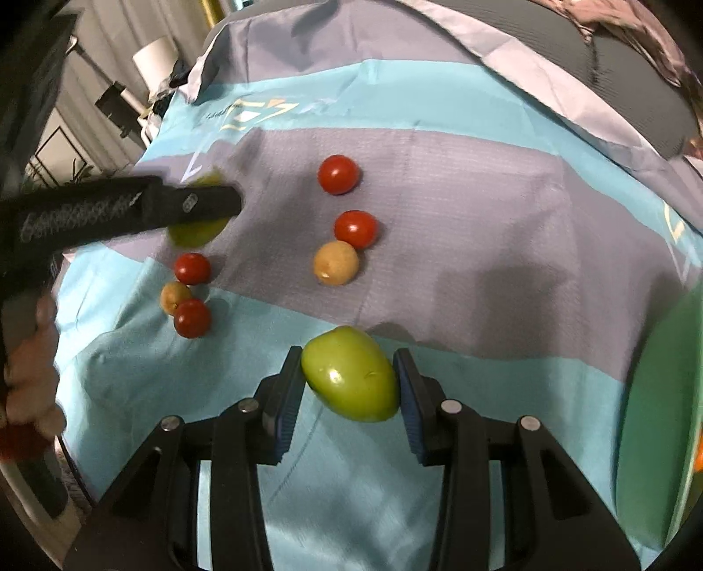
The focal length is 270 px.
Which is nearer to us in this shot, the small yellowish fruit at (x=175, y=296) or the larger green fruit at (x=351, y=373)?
larger green fruit

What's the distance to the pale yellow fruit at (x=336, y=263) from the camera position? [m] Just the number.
0.151

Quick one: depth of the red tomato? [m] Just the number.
0.175

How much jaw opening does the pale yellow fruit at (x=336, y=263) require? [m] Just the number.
0.027

